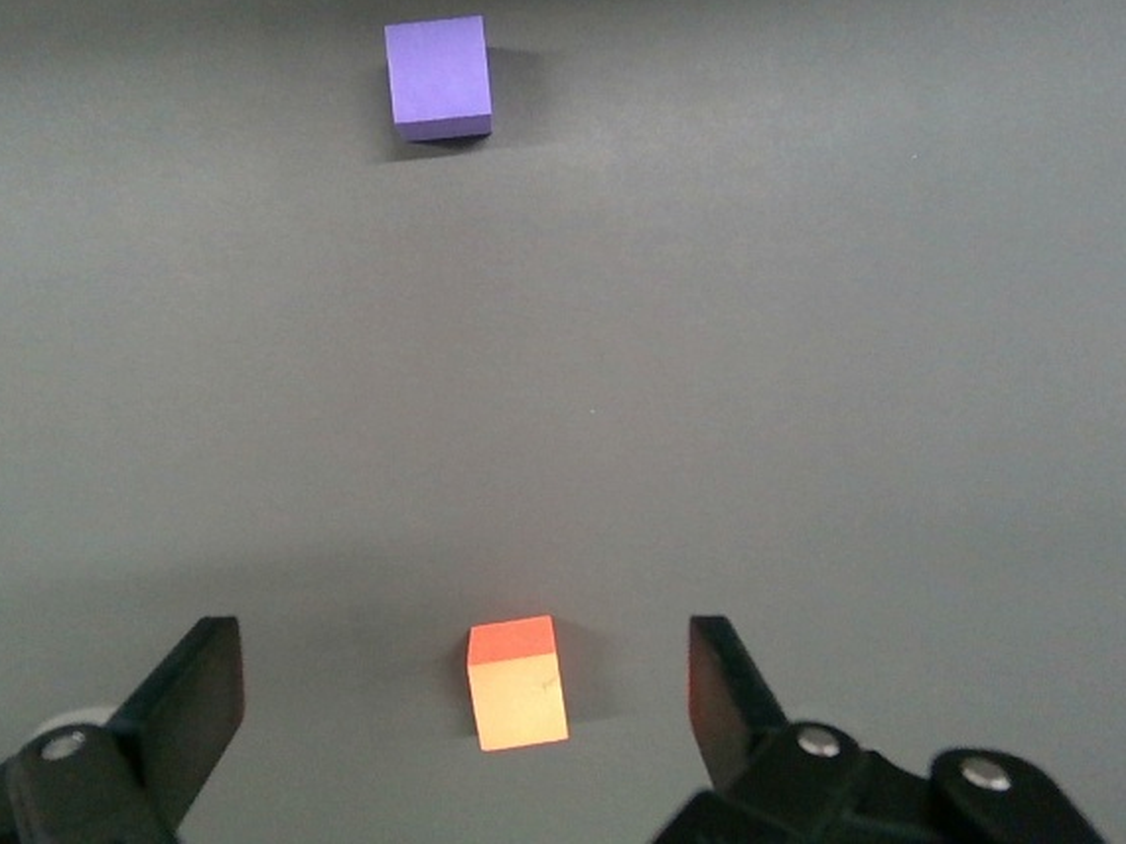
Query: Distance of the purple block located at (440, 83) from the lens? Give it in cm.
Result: Looks like 46.5 cm.
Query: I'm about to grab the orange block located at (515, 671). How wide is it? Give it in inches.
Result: 2.3 in wide.
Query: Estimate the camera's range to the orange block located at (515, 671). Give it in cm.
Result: Approximately 51.6 cm.
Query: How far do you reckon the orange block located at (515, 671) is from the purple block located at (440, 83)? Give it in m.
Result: roughly 0.385 m
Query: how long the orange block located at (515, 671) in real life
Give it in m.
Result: around 0.084 m
